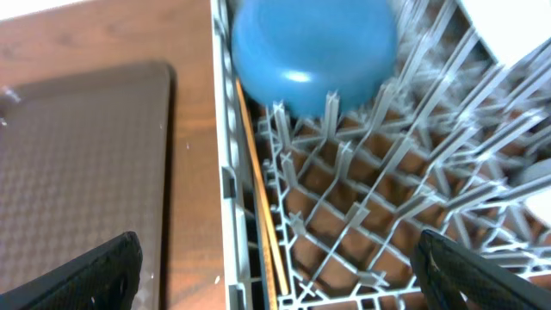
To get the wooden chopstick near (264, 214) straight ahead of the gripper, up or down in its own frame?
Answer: down
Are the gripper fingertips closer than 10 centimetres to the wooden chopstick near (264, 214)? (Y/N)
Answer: N
